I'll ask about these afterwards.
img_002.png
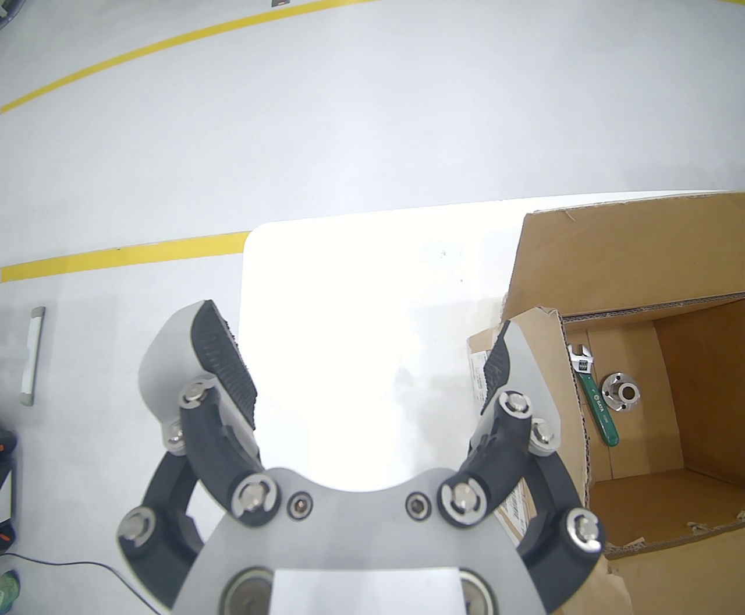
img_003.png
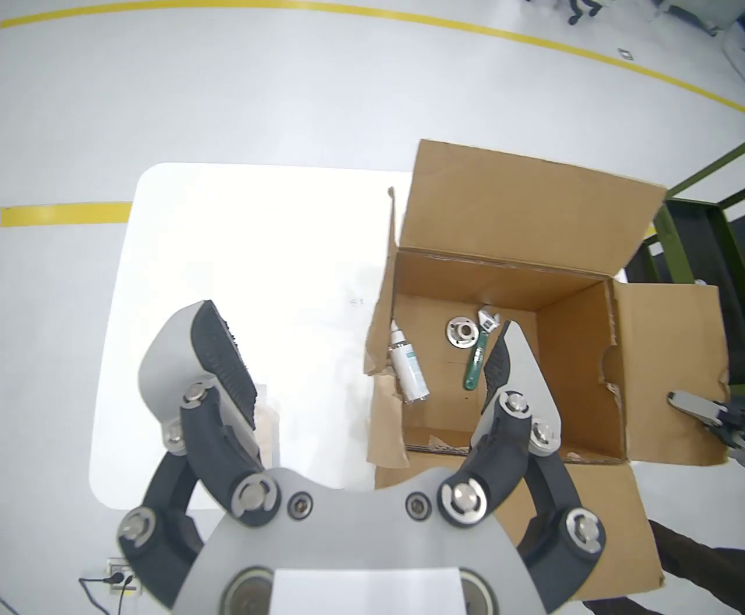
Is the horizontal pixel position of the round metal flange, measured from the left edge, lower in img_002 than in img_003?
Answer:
No.
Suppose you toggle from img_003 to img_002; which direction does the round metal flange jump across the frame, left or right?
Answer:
Right.
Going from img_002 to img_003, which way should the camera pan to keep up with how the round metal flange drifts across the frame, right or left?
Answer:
Left.
